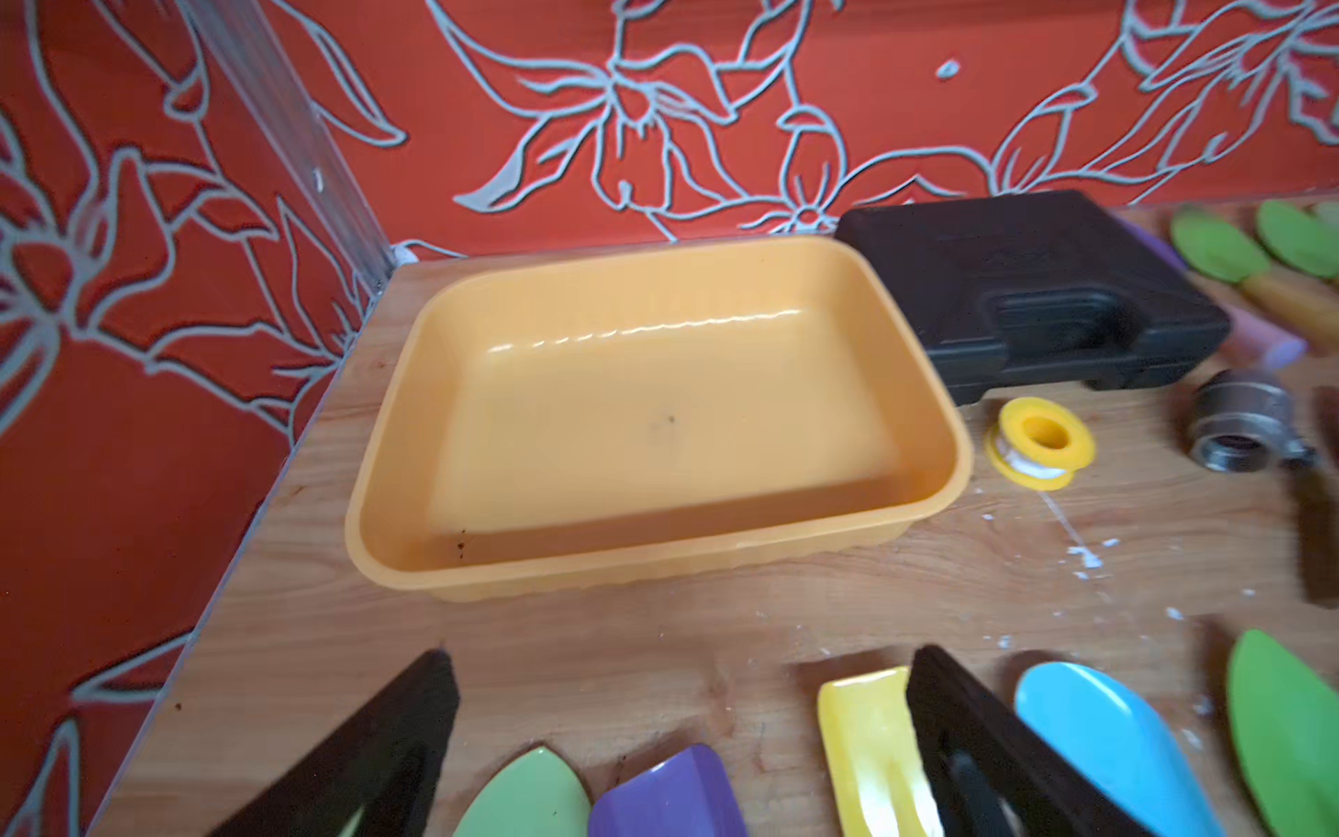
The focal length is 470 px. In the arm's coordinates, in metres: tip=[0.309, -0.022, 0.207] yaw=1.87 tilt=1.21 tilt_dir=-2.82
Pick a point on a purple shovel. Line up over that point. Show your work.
Purple shovel: pixel (676, 800)
Spot straight below the gripper: (696, 782)
Offset right in the picture ≈ -0.010 m
Offset up in the picture ≈ -0.006 m
Picture right, in the arm's axes = (cos(yaw), sin(yaw)) = (cos(1.87), sin(1.87)) = (-0.295, 0.956)
Picture up, in the arm's axes = (-sin(yaw), cos(yaw)) = (-0.956, -0.295)
Move = offset right × picture right + offset up × picture up = -0.010 × (-0.295, 0.956) + (-0.006) × (-0.956, -0.295) = (0.009, -0.008) m
Goal = tip + move = (0.309, -0.022) + (0.009, -0.008) = (0.318, -0.030) m
Length of the move = √(0.009² + (-0.008)²) = 0.012 m
Lined up to begin with (within 0.02 m)? 0.012 < 0.02, so yes
